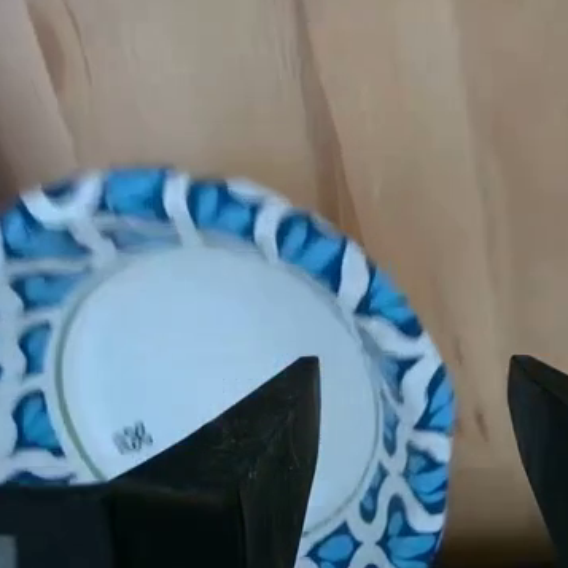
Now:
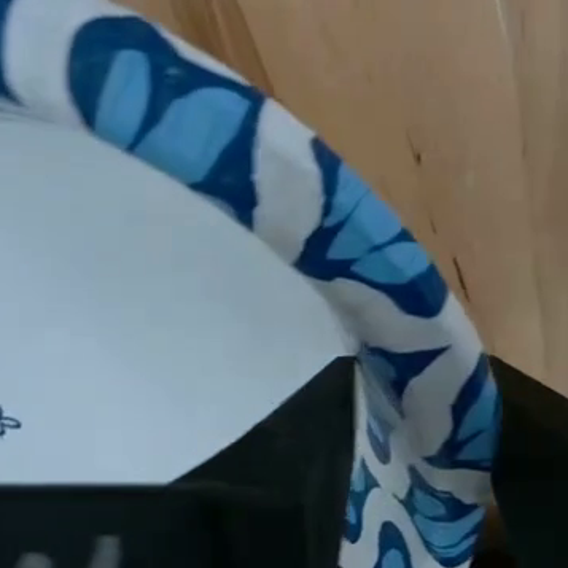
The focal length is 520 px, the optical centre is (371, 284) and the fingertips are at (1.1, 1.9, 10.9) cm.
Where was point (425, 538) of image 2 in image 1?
[417, 494]
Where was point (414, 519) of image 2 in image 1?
[410, 483]
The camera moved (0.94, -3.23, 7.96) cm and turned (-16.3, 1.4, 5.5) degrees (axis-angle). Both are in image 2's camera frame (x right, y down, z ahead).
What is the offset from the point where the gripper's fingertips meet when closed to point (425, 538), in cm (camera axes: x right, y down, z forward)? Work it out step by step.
In image 1: (417, 494)
Lens distortion: small
Corrected for the turn = (417, 494) rotated by (16.3, -1.4, -5.5) degrees = (413, 331)
Shift in y = 331 − 538 = -207 px
Pixels from centre = 331 − 284 = 47 px
Depth = (focal length × move down − pixels from centre × move ahead) / shift = (520 × (-3.23) − 47 × 7.96) / (-207) = (-1679.6 − 374.12) / (-207) = -2053.72 / (-207) = 9.9 cm
Right of the camera = (x − centre x) × depth / focal length = (425 − 371) × 9.9 / 520 = 1.0 cm
Down from the camera = (y − centre y) × depth / focal length = (538 − 284) × 9.9 / 520 = 4.8 cm
Offset = (right, down, depth) − fingertips = (1.0, 4.8, 9.9) − (1.1, 1.9, 10.9) = (-0.1, 2.9, -1.0) cm
Between the fingers? no
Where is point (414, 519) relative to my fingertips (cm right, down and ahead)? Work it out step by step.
In image 1: (410, 483)
Lens distortion: small
Corrected for the turn = (410, 483) rotated by (16.3, -1.4, -5.5) degrees = (406, 323)
Shift in y = 323 − 519 = -196 px
Pixels from centre = 323 − 284 = 39 px
Depth = (focal length × move down − pixels from centre × move ahead) / shift = (520 × (-3.23) − 39 × 7.96) / (-196) = (-1679.6 − 310.44) / (-196) = -1990.04 / (-196) = 10.2 cm
Right of the camera = (x − centre x) × depth / focal length = (414 − 371) × 10.2 / 520 = 0.8 cm
Down from the camera = (y − centre y) × depth / focal length = (519 − 284) × 10.2 / 520 = 4.6 cm
Offset = (right, down, depth) − fingertips = (0.8, 4.6, 10.2) − (1.1, 1.9, 10.9) = (-0.3, 2.7, -0.7) cm
Between the fingers? no
